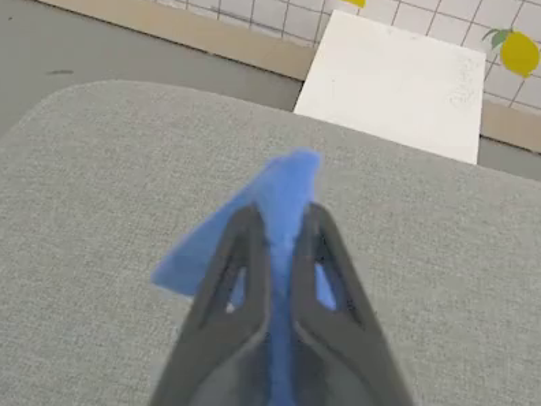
Tell me the distance between the point at (415,36) and the point at (417,120).
Options: 0.176 m | 0.096 m
Answer: 0.176 m
closer one? the point at (70,227) / the point at (417,120)
Options: the point at (70,227) | the point at (417,120)
Answer: the point at (70,227)
Find out if the point at (439,357) is farther than 0.14 m from the camera
Options: Yes | No
Answer: Yes
Work out how far the point at (459,295) is from the point at (70,227).
Options: 0.221 m | 0.066 m | 0.405 m | 0.121 m
Answer: 0.221 m
the point at (459,295) vs the point at (170,25), which is further away
Options: the point at (170,25) | the point at (459,295)
Answer: the point at (170,25)
how far away is the point at (400,107) from the camera in this shot
Options: 0.383 m | 0.823 m
Answer: 0.823 m
